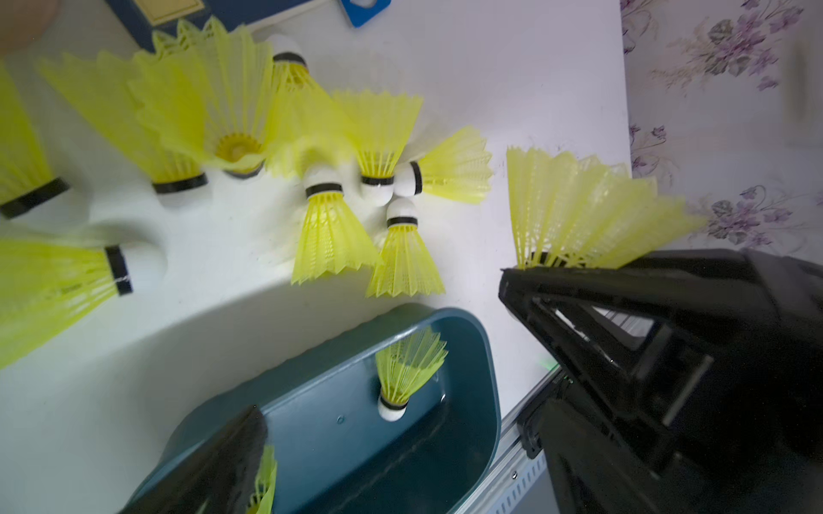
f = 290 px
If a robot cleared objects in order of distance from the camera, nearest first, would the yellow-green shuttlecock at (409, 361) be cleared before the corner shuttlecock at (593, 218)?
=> No.
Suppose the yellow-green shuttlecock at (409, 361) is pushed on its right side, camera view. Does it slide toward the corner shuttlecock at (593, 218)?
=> No.
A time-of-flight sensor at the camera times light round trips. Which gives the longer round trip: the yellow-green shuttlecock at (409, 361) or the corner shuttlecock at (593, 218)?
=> The yellow-green shuttlecock.
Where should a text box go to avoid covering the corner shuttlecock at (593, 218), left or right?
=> Left.
